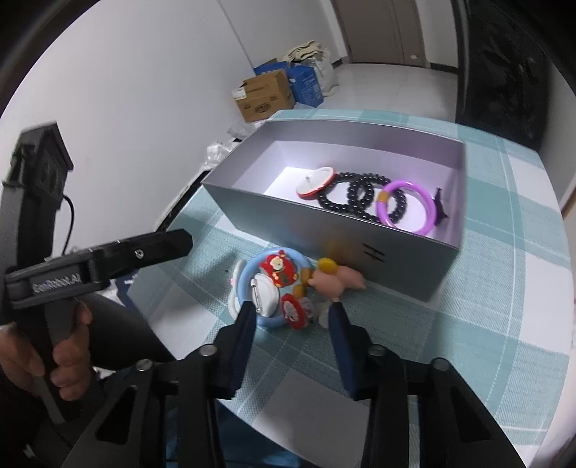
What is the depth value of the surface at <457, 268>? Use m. 0.126 m
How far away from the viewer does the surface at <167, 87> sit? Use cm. 68.3 cm
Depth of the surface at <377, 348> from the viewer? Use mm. 76 mm
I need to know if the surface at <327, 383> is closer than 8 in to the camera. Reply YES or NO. YES
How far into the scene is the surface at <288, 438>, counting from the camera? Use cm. 10.1 cm
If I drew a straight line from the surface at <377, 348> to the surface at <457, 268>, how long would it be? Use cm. 10.1 cm
